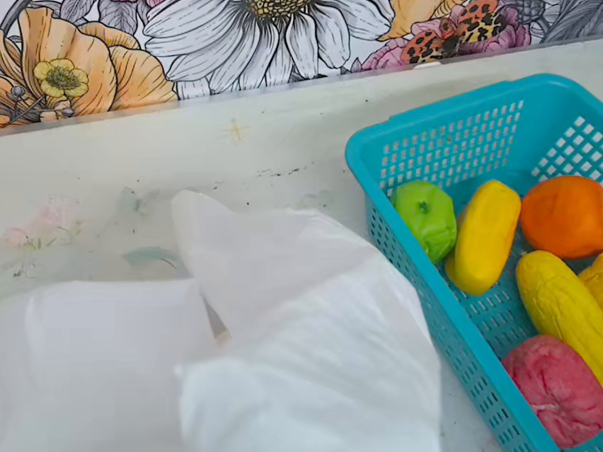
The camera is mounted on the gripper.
> Camera distance of the teal basket seen at (453, 143)?
504 mm
> 700 mm: is the fruit seen at (567, 218) farther than that from the camera? Yes or no?
no
> Camera distance of the spot at pixel (37, 145)?
526 mm
> camera to the spot at pixel (528, 144) distance pls
547 mm
> How far is the spot at pixel (21, 95) from where the picture was taken?
527 mm
> whats closer to the camera the spot at pixel (475, 130) or the spot at pixel (226, 58)
the spot at pixel (475, 130)
> Nearer to camera: the spot at pixel (205, 96), or the spot at pixel (571, 101)?
the spot at pixel (571, 101)
> what is distance between the fruit seen at (567, 218) and the teal basket seen at (453, 143)
114 mm
